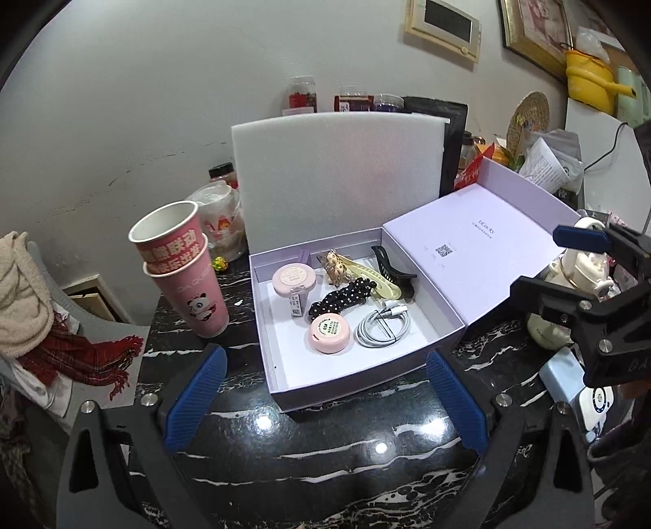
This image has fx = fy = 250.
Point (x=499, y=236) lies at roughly 30 centimeters from the camera.
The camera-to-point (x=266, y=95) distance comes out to 43 centimeters.
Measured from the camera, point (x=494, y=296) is 25 centimeters away.
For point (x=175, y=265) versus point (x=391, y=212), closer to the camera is point (x=175, y=265).
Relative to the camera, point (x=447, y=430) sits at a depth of 21 centimeters.
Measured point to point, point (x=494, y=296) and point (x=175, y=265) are 36 centimeters apart.
